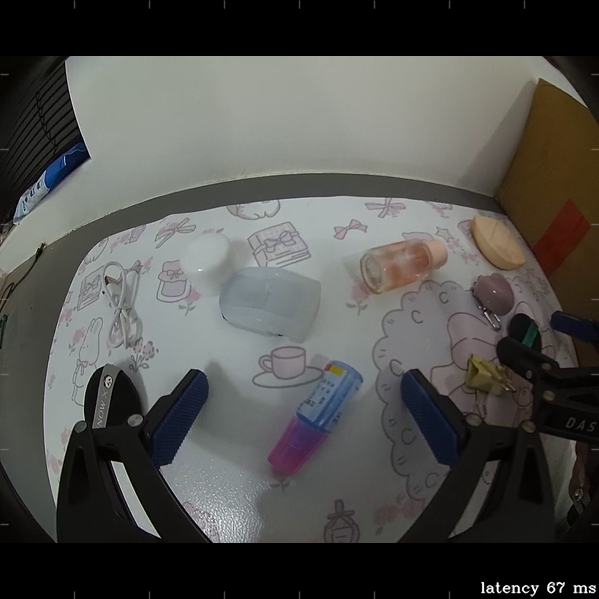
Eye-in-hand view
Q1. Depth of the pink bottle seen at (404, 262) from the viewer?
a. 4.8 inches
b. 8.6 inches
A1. a

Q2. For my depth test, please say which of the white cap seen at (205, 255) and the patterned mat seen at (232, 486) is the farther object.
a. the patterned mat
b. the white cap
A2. b

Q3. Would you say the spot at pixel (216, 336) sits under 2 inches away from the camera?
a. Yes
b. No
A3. b

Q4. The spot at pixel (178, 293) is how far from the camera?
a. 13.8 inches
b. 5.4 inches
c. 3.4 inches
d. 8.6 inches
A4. b

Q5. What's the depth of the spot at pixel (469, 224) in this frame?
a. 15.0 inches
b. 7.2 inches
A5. b

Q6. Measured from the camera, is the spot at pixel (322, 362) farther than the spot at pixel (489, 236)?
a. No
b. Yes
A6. a

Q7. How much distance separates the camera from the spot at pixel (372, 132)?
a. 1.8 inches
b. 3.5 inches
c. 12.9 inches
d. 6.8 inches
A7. d

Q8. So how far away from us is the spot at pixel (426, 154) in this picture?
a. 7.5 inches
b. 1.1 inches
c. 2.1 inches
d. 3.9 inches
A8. a

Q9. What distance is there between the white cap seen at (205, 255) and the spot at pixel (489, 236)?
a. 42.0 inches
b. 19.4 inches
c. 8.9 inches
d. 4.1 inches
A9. c

